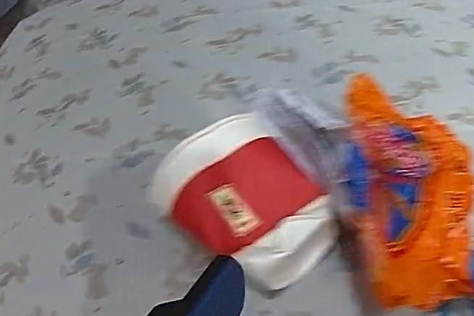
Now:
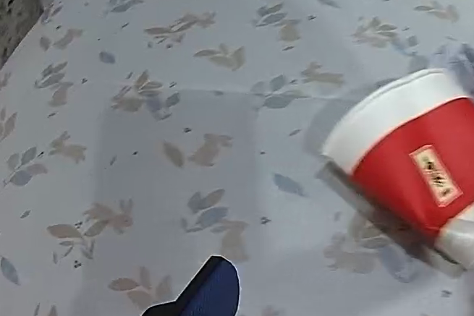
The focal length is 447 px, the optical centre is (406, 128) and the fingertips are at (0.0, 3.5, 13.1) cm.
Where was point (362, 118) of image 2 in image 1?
[173, 168]
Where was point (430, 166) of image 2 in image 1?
[229, 203]
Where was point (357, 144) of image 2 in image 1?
[169, 191]
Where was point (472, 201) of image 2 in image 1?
[269, 229]
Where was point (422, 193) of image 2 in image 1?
[220, 227]
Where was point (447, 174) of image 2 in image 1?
[246, 208]
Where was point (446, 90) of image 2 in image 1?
[247, 132]
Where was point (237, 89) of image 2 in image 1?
[103, 154]
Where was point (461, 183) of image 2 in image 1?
[260, 214]
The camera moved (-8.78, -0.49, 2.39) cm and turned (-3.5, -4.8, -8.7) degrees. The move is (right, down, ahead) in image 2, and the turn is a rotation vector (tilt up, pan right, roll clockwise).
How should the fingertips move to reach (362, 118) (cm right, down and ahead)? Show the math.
Match in image 1: (173, 168)
Lens distortion: too large to triangulate
Estimated depth ≈ 19.8 cm
Right of the camera = (x − centre x) × depth ÷ focal length = (362 − 406) × 19.8 ÷ 447 = -1.9 cm
Down from the camera = (y − centre y) × depth ÷ focal length = (118 − 128) × 19.8 ÷ 447 = -0.4 cm
From the fingertips = (right, down, depth) − fingertips = (-1.9, -0.4, 19.8) − (0.0, 3.5, 13.1) = (-1.9, -3.9, 6.7) cm
If I closed now, would that point be between the fingertips? no
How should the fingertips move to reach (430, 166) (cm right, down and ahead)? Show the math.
Match in image 1: (229, 203)
Lens distortion: too large to triangulate
Estimated depth ≈ 19.9 cm
Right of the camera = (x − centre x) × depth ÷ focal length = (430 − 406) × 19.9 ÷ 447 = 1.1 cm
Down from the camera = (y − centre y) × depth ÷ focal length = (166 − 128) × 19.9 ÷ 447 = 1.7 cm
From the fingertips = (right, down, depth) − fingertips = (1.1, 1.7, 19.9) − (0.0, 3.5, 13.1) = (1.1, -1.8, 6.8) cm
If I closed now, would that point be between the fingertips? no
